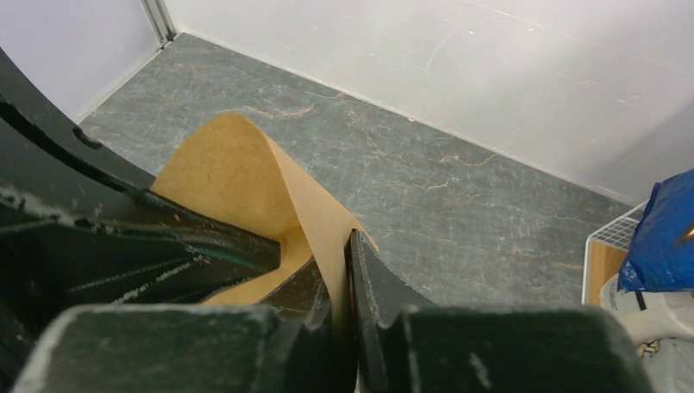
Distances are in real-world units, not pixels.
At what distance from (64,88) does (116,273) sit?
739 mm

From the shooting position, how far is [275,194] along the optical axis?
0.133 meters

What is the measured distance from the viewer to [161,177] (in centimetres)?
11.6

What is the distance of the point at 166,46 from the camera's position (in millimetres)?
756

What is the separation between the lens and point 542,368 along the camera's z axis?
3.1cm

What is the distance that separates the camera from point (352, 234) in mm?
136

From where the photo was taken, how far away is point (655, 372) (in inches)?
15.26

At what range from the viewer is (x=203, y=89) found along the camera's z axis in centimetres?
69.9

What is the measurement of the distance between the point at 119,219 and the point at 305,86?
2.154 ft

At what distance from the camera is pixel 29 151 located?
3.23 inches

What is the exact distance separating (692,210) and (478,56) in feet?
1.063

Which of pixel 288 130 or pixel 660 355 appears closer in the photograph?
pixel 660 355

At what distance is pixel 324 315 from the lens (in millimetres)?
70

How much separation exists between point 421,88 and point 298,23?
24.1 centimetres

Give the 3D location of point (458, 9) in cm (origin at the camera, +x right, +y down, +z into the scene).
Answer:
(15.3, -25.6, 50.0)

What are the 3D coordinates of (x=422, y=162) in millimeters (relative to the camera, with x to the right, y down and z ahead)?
(131, -59, 639)

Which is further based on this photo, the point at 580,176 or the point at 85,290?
the point at 580,176

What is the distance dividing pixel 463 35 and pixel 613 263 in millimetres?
405

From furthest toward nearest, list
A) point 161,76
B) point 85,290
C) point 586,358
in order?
1. point 161,76
2. point 85,290
3. point 586,358

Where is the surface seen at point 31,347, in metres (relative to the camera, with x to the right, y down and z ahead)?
(-0.081, 0.039, 0.095)

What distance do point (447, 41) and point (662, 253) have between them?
379mm

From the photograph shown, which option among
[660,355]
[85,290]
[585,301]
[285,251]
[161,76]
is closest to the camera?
[85,290]

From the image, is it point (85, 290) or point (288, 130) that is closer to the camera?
point (85, 290)
